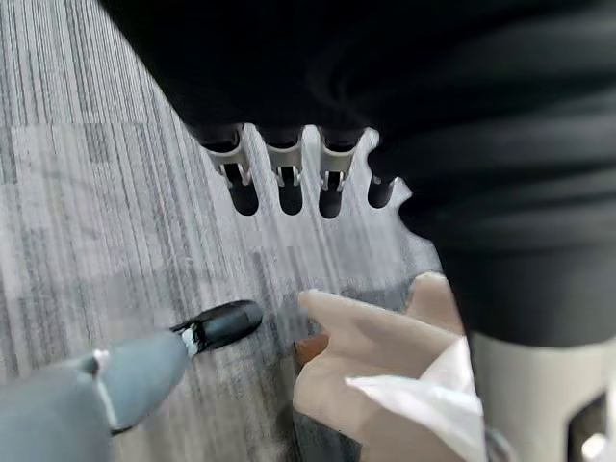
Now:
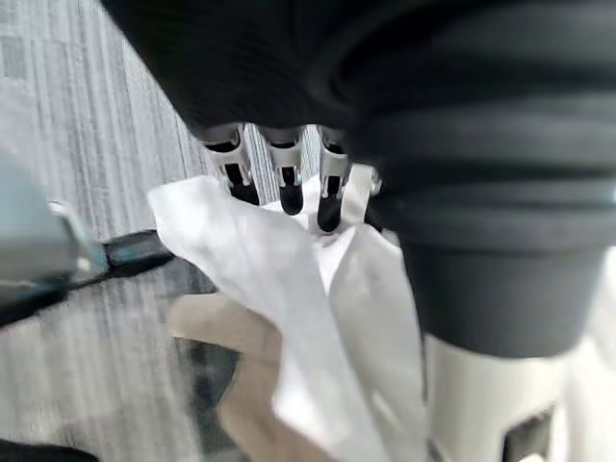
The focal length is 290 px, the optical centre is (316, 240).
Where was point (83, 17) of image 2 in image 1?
[155, 97]
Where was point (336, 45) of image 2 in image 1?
on the gripper
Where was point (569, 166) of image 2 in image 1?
on the gripper
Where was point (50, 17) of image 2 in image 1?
[125, 100]
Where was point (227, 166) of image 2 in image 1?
on the gripper
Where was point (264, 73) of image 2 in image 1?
on the gripper
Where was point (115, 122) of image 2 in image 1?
[193, 193]
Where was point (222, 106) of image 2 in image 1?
on the gripper
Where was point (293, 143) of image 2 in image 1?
on the gripper
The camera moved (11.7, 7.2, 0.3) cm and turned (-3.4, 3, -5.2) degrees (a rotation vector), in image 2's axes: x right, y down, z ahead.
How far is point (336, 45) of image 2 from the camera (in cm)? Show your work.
Match in image 1: it moves with the camera, so can't triangulate
Depth ≈ 5.5 cm
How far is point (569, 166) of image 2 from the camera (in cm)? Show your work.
Match in image 1: it moves with the camera, so can't triangulate
Depth ≈ 5.2 cm
